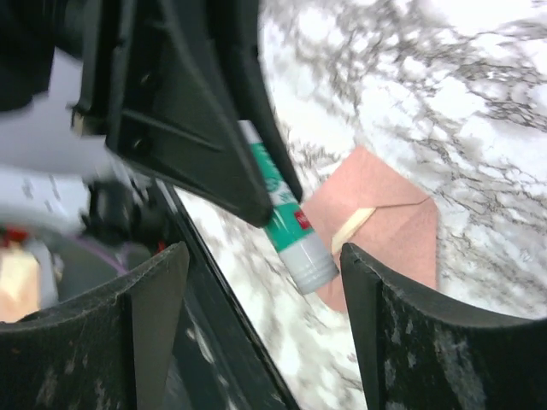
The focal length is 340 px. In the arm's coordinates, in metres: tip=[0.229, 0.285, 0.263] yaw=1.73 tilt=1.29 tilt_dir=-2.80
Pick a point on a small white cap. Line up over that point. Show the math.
Small white cap: pixel (308, 260)
Going straight down, the gripper lands at: (400, 298)
Error right in the picture ≈ 0.020 m (as if seen from straight overhead; perspective puts the point's pixel left of the landing spot)
Error up in the picture ≈ -0.006 m (as if seen from straight overhead; perspective puts the point's pixel above the landing spot)
Picture right, in the arm's axes = (cos(yaw), sin(yaw)) = (cos(1.73), sin(1.73)) = (-0.159, 0.987)
Picture up, in the arm's axes = (-sin(yaw), cos(yaw)) = (-0.987, -0.159)
Move = error right * picture right + error up * picture up = 0.020 * (-0.159, 0.987) + (-0.006) * (-0.987, -0.159) = (0.003, 0.021) m
New position = tip + move = (0.229, 0.285) + (0.003, 0.021) = (0.232, 0.306) m
Distance to move = sqrt(0.003^2 + 0.021^2) = 0.021 m
Lined up before moving (within 0.02 m)? 0.021 >= 0.02, so no
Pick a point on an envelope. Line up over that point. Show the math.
Envelope: pixel (397, 231)
Going straight down, the gripper lands at: (400, 298)
Error right in the picture ≈ 0.008 m
Error up in the picture ≈ 0.069 m
Picture right, in the arm's axes = (cos(yaw), sin(yaw)) = (cos(1.73), sin(1.73)) = (-0.159, 0.987)
Picture up, in the arm's axes = (-sin(yaw), cos(yaw)) = (-0.987, -0.159)
Move = error right * picture right + error up * picture up = 0.008 * (-0.159, 0.987) + 0.069 * (-0.987, -0.159) = (-0.069, -0.003) m
New position = tip + move = (0.229, 0.285) + (-0.069, -0.003) = (0.160, 0.282) m
Distance to move = sqrt((-0.069)^2 + (-0.003)^2) = 0.069 m
Lined up before moving (within 0.02 m)? 0.069 >= 0.02, so no
